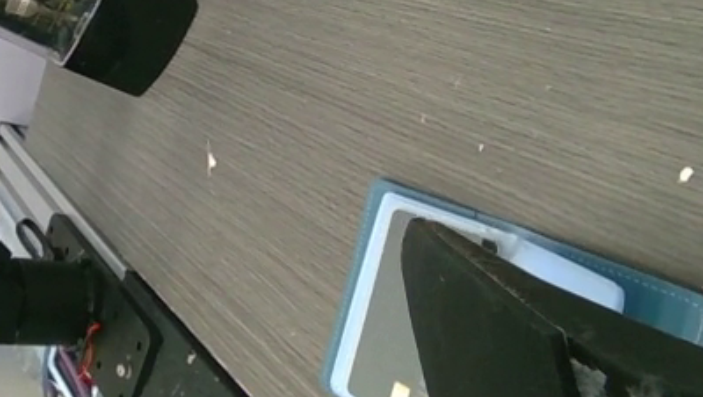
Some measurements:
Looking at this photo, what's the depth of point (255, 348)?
Close to 419 mm.

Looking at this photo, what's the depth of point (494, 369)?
Close to 110 mm.

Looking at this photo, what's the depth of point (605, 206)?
Close to 291 mm.

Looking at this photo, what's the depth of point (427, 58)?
Close to 356 mm.

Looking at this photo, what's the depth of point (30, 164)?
Close to 686 mm.

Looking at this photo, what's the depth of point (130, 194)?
Close to 540 mm.

